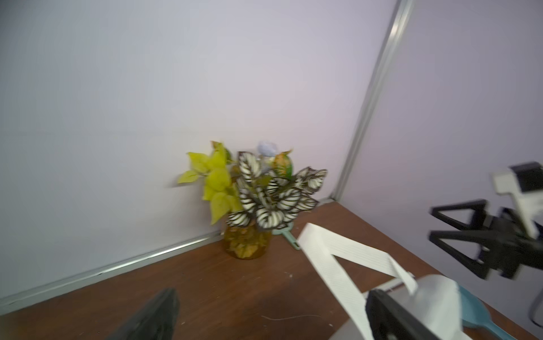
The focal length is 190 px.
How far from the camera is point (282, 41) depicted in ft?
1.461

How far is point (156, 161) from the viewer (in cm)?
40.4

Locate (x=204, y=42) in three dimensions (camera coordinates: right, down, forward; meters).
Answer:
(-0.128, -0.251, 0.360)

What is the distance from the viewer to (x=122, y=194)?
394 mm

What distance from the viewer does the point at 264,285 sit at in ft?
1.518

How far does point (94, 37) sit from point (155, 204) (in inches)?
11.68

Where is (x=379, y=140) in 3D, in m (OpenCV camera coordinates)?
(0.423, -0.163, 0.745)

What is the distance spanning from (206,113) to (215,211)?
20.4cm

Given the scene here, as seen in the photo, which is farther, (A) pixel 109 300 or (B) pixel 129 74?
(A) pixel 109 300

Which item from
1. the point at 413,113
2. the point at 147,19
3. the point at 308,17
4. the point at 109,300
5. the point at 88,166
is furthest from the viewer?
the point at 413,113

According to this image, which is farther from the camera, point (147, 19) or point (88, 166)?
point (88, 166)

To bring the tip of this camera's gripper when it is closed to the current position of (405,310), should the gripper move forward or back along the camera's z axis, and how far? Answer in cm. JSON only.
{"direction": "back", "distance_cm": 1.9}

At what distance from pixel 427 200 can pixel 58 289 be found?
0.997m

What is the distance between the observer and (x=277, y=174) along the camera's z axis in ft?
1.183

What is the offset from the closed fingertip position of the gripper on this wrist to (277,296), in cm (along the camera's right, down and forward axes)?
(1.3, 19.3, 34.9)

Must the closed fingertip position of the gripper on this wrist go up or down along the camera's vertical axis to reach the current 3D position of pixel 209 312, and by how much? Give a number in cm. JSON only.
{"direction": "down", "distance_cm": 19.6}

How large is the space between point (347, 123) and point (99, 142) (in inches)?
28.88

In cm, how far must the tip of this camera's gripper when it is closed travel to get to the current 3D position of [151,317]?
5.2

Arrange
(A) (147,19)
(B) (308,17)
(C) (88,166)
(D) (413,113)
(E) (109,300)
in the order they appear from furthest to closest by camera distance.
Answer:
(D) (413,113) → (B) (308,17) → (E) (109,300) → (C) (88,166) → (A) (147,19)

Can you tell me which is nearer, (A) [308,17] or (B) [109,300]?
(B) [109,300]

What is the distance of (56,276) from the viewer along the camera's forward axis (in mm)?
387

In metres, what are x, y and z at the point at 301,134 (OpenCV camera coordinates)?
(0.094, -0.150, 0.615)

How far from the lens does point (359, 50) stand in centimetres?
60.4

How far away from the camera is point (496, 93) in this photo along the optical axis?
0.486m

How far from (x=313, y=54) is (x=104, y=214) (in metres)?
0.607

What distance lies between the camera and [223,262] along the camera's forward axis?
0.498 meters

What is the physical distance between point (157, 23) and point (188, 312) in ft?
1.627
